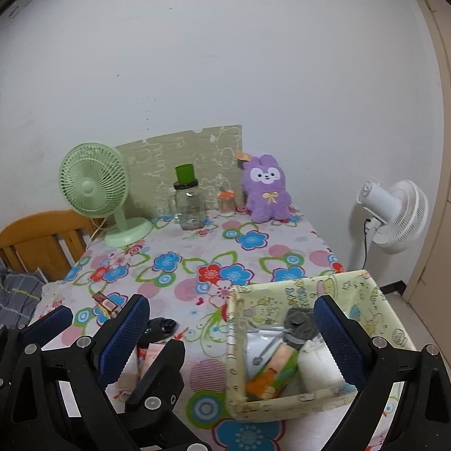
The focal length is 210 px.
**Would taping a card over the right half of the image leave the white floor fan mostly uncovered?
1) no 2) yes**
1) no

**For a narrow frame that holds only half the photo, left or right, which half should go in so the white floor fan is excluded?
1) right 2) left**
2) left

